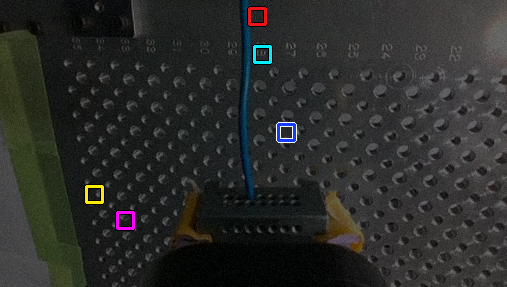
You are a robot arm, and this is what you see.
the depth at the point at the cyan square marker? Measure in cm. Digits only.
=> 24.3
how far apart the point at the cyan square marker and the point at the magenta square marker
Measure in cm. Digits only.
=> 19.1
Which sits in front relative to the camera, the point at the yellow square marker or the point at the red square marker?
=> point at the red square marker
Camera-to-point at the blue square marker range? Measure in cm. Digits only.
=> 25.9
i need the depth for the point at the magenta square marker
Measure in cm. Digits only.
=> 32.0
